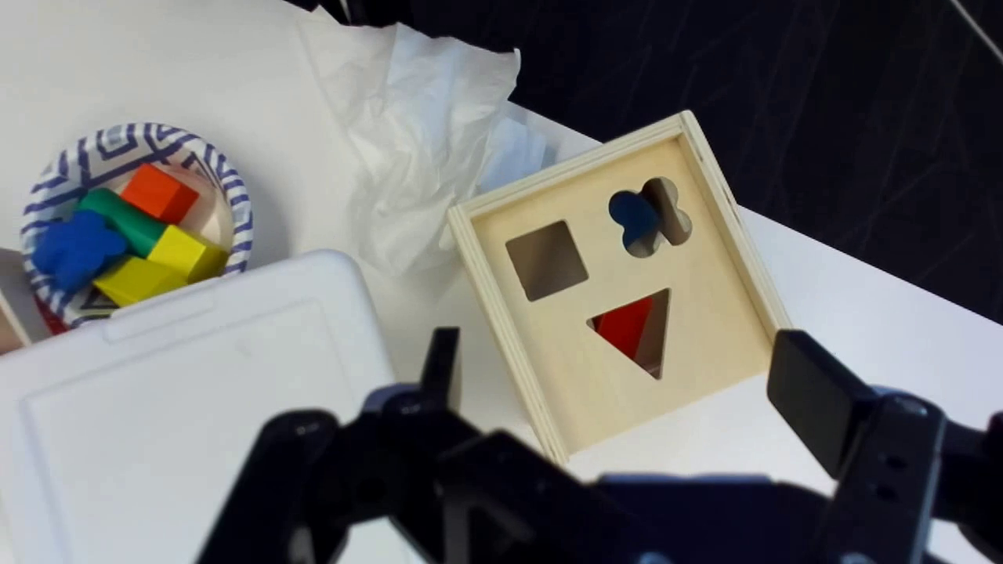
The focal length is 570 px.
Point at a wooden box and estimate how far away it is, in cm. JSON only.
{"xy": [704, 298], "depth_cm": 30.3}
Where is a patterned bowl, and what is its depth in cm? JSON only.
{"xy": [237, 205], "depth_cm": 39.5}
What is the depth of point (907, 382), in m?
0.446
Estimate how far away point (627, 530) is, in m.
0.074
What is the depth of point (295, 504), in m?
0.088
